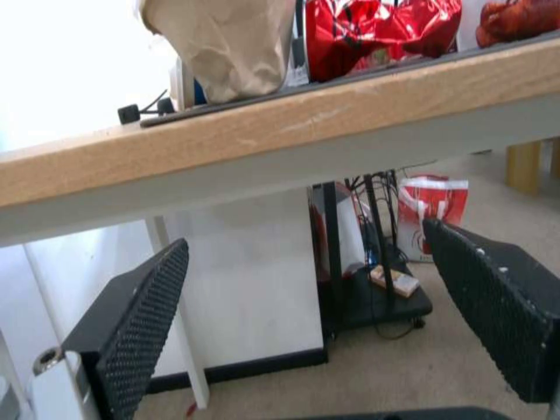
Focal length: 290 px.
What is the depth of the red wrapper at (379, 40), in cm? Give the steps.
Physical size ≈ 12.2 cm
Endpoints: (305, 40), (452, 40)
Apparent size = 452 - 305 = 147 px
Distance from the camera = focal length · physical size / apparent size = 290 · 12.2 / 147 = 24.1 cm
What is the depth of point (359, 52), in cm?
22.3
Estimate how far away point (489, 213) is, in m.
1.700
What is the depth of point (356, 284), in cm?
120.9
